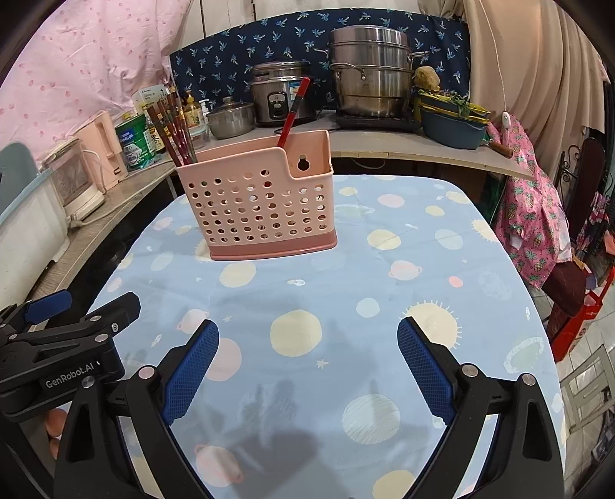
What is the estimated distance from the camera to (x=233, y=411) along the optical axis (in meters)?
0.174

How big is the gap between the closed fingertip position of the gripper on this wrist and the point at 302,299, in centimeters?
13.2

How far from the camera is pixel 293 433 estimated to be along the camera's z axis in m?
0.159

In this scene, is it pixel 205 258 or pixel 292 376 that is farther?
pixel 205 258

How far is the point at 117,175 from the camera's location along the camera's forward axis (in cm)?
53.9

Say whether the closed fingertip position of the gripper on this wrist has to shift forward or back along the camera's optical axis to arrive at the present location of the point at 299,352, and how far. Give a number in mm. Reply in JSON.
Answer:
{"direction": "forward", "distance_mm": 86}

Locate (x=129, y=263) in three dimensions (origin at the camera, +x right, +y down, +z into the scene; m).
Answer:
(-0.328, 0.011, 0.346)

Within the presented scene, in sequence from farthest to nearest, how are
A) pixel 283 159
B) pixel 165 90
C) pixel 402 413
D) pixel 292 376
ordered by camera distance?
1. pixel 165 90
2. pixel 283 159
3. pixel 292 376
4. pixel 402 413

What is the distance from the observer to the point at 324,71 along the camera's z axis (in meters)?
0.817

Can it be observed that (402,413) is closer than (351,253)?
Yes

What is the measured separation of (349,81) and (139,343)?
0.803 meters

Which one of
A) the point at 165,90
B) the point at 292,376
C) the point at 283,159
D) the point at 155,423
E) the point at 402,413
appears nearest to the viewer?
the point at 155,423

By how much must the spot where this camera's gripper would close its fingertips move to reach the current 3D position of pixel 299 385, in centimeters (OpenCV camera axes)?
(-1.0, 7.8, 6.2)

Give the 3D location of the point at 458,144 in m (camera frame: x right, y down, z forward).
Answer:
(0.439, -0.333, 0.542)

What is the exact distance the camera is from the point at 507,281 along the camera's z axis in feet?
0.769

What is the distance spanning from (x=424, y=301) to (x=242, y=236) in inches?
9.23

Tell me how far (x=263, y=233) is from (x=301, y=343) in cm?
14.6

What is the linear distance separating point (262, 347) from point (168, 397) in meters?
0.167

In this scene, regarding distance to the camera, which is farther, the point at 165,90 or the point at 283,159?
the point at 165,90

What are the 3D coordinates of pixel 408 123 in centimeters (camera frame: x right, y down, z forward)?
(31.4, -42.6, 61.7)

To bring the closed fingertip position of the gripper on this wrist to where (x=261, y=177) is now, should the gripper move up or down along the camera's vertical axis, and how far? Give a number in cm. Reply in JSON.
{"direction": "up", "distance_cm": 12.4}

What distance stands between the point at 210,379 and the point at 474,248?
1.220ft

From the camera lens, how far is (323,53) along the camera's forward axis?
29.27 inches

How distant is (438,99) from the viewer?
47.4cm

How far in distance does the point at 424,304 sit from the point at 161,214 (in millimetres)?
542

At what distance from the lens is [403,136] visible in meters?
0.623

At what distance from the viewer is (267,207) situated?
0.271 meters
